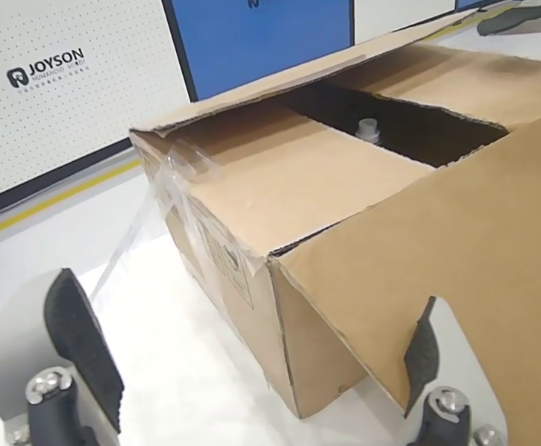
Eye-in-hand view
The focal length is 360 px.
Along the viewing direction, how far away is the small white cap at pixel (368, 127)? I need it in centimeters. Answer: 35 centimeters.
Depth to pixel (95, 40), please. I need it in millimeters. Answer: 1992 millimeters.
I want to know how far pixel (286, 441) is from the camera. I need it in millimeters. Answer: 239 millimeters.
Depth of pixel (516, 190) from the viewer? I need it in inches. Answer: 7 inches.
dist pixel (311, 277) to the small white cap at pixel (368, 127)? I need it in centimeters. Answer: 24 centimeters.
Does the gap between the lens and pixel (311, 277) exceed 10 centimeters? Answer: Yes.
